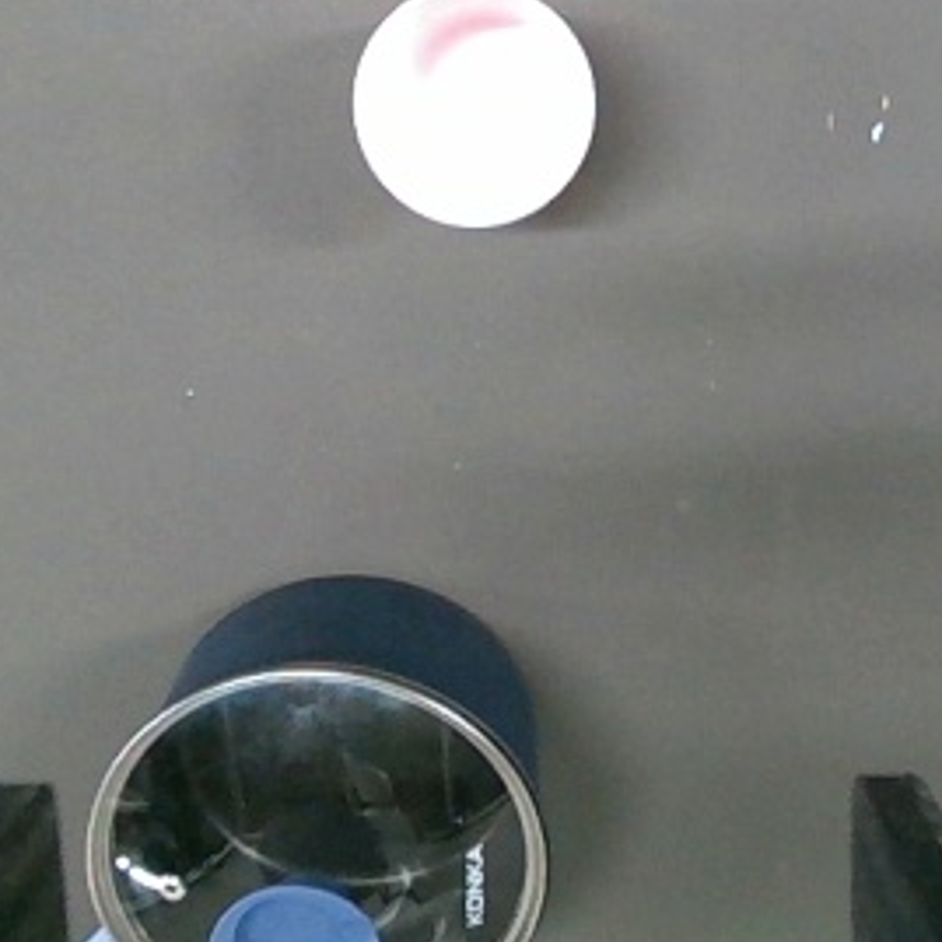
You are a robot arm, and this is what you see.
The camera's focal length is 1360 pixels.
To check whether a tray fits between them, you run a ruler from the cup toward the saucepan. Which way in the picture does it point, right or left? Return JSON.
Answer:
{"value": "left"}
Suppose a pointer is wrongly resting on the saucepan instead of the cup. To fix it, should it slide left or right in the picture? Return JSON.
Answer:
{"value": "right"}
